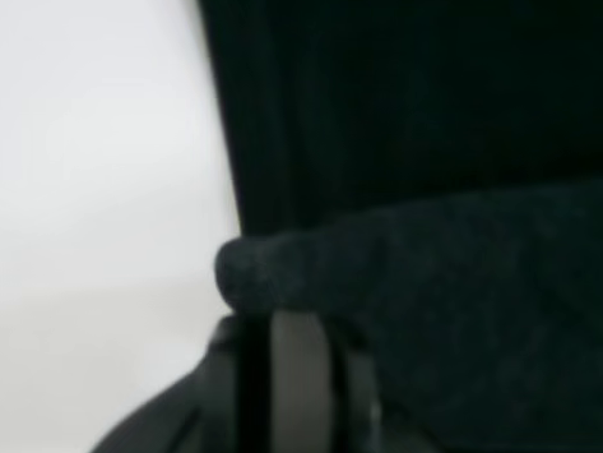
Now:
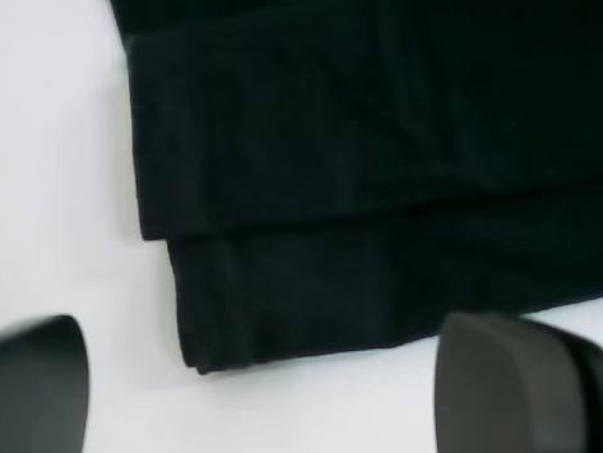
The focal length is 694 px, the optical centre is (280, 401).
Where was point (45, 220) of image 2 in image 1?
[115, 326]
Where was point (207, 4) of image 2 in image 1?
[330, 115]
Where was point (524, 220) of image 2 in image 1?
out of view
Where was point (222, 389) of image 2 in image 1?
out of view
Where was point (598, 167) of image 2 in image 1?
out of view
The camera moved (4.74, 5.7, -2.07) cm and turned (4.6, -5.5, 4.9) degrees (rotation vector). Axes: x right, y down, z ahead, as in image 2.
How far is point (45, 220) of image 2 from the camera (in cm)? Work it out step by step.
Same point in image 1: (115, 326)
Lens distortion: small
With the camera's turn undone = (115, 326) rotated by (-4.6, 5.5, -4.9) degrees = (181, 394)
Shift in y = 394 - 220 = 174 px
Pixels from centre = 394 - 401 = -7 px
Depth = (focal length * move down - pixels from centre * move ahead) / shift = (694 * 5.7 - (-7) * (-2.07)) / 174 = (3955.8 - 14.49) / 174 = 3941.31 / 174 = 22.7 cm
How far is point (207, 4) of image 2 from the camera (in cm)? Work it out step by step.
Same point in image 1: (330, 115)
Lens distortion: small
With the camera's turn undone = (330, 115) rotated by (-4.6, 5.5, -4.9) degrees = (373, 170)
Shift in x = 373 - 207 = 166 px
Pixels from centre = 373 - 280 = 93 px
Depth = (focal length * move right - pixels from centre * move ahead) / shift = (694 * 4.74 - 93 * (-2.07)) / 166 = (3289.56 - (-192.51)) / 166 = 3482.07 / 166 = 21.0 cm
